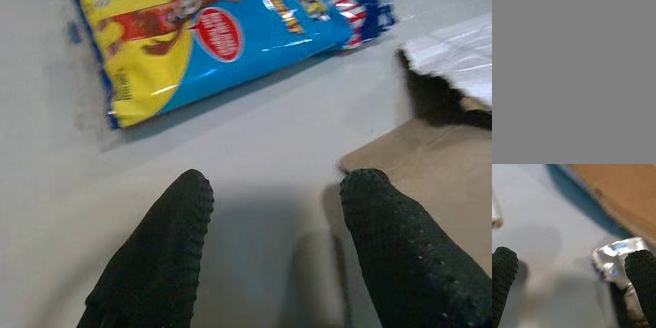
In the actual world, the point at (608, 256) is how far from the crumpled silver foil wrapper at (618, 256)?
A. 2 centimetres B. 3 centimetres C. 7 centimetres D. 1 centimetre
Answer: D.
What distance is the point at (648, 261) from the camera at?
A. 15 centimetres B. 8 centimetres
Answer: B.
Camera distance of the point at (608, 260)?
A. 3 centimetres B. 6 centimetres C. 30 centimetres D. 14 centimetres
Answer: D.
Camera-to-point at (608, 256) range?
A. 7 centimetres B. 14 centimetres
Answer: B.
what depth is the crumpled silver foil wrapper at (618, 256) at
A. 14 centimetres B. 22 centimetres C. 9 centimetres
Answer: A.
